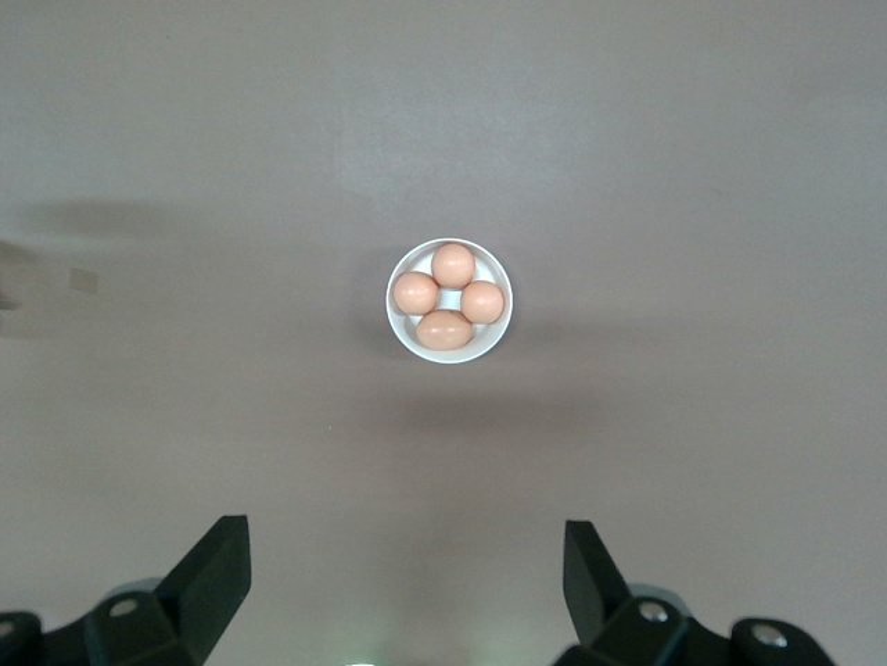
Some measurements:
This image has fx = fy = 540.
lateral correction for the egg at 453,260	right
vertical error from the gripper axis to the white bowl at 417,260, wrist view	3.6 inches up
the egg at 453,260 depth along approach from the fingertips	13.5 inches
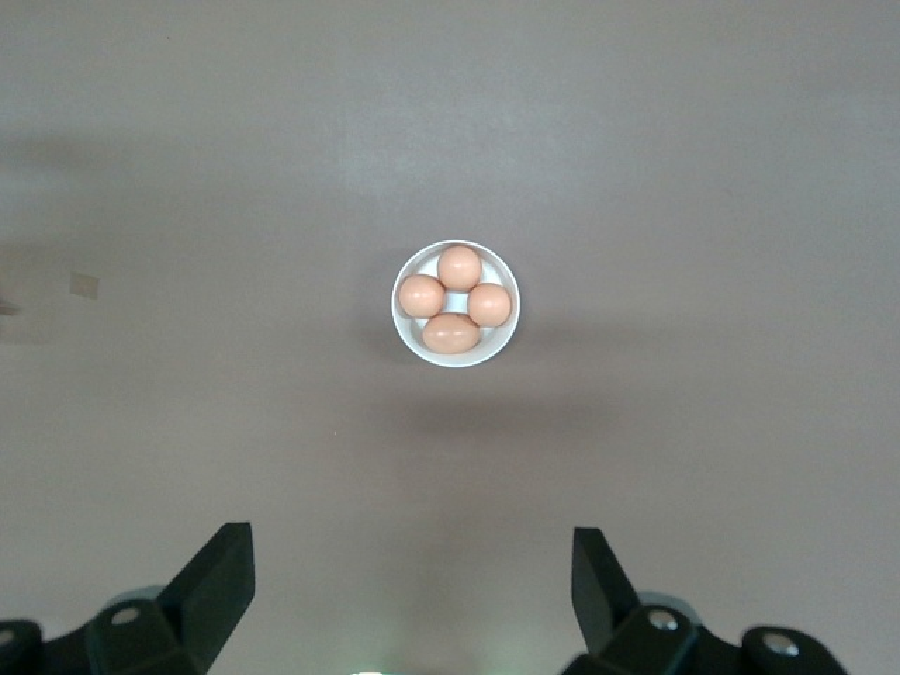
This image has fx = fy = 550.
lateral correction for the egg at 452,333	right
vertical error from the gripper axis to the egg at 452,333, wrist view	1.0 inches up
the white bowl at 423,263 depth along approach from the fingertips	14.8 inches
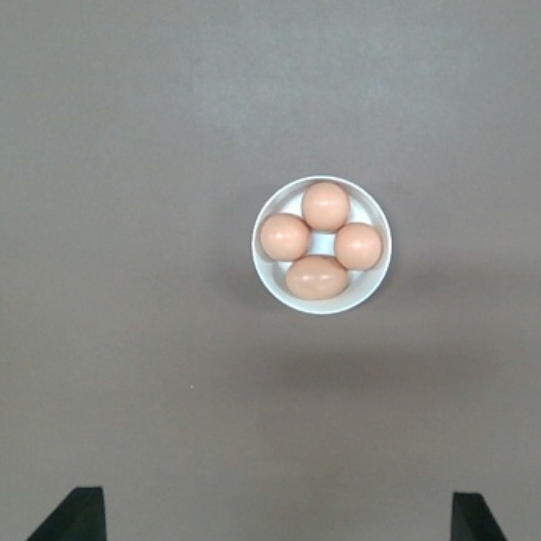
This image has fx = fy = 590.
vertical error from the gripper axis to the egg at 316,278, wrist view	1.1 inches up
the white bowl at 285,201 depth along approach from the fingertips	14.7 inches
